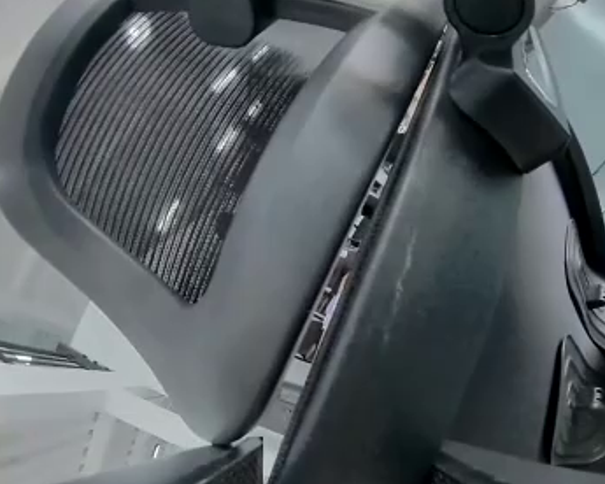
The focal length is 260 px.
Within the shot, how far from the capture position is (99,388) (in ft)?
5.873

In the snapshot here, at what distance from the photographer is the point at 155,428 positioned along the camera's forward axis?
75.71 inches

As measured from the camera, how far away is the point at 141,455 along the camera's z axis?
2.830m

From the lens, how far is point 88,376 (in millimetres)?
1975

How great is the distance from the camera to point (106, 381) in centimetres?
210.8

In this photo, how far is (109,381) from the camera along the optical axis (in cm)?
215.7
